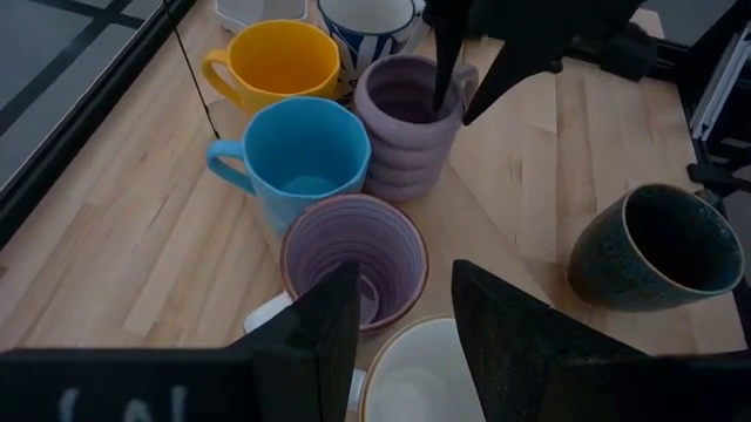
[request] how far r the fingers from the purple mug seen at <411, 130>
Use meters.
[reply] 0.191 meters
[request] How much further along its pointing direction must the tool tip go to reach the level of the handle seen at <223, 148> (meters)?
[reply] 0.174 meters
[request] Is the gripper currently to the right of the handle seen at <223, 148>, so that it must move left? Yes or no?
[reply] Yes
